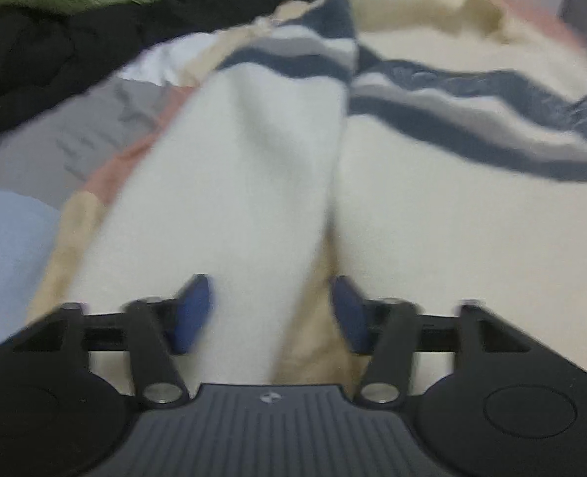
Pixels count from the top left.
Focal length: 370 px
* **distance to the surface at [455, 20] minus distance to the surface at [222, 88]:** 17.1 cm
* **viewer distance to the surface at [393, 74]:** 33.5 cm
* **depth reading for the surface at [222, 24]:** 43.0 cm
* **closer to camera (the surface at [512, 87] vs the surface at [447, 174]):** the surface at [447, 174]
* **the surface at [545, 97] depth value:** 35.4 cm
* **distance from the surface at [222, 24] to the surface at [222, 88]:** 24.1 cm
